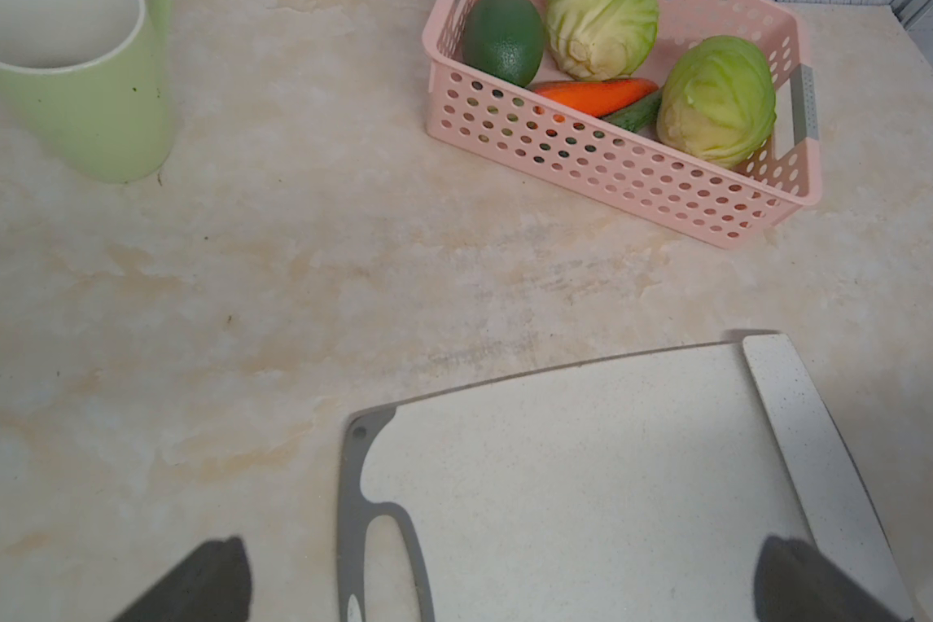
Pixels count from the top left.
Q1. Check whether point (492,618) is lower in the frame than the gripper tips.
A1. Yes.

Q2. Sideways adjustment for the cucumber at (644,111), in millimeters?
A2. Maybe 135 mm to the right.

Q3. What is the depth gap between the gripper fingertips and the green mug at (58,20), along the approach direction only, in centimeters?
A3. Approximately 25.5 cm.

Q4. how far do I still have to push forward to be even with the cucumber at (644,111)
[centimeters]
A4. It's 38.9 cm.

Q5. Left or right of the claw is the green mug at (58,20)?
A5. Left!

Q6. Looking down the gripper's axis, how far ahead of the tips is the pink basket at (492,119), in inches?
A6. Around 12.2 in to go.

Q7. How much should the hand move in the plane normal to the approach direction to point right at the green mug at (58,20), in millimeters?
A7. Shift 233 mm to the left and 52 mm up.

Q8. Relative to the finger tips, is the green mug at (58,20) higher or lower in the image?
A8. The green mug at (58,20) is higher in the image.

